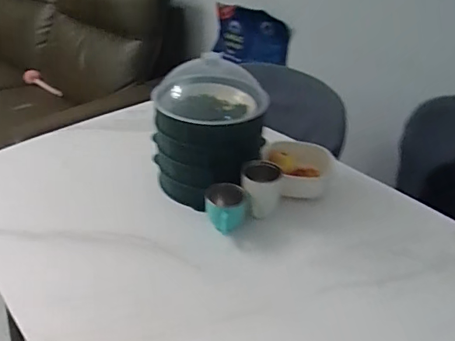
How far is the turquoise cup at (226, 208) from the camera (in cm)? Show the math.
Edge pixels: (226, 183), (226, 234)
True span ≈ 10.1 cm
Span in the image = 234 − 183 = 51 px
Focal length ≈ 420 px
Depth = focal length × true span ÷ span in the image = 420 × 10.1 ÷ 51 = 83.2 cm
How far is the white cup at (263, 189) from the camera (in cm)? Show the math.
Edge pixels: (260, 159), (260, 218)
True span ≈ 12.1 cm
Span in the image = 218 − 159 = 59 px
Depth = focal length × true span ÷ span in the image = 420 × 12.1 ÷ 59 = 86.1 cm
